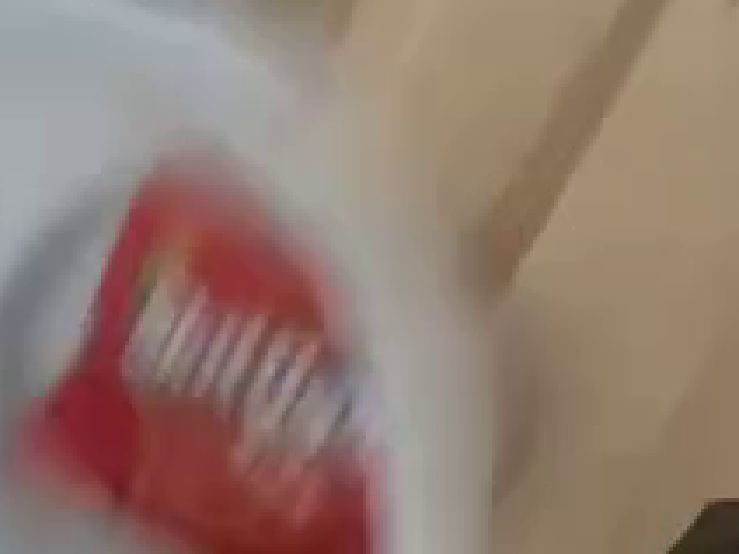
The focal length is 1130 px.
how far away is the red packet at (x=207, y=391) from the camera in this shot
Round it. 10 inches
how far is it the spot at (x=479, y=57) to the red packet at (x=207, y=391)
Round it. 4 inches
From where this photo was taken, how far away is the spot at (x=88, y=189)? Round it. 11 inches
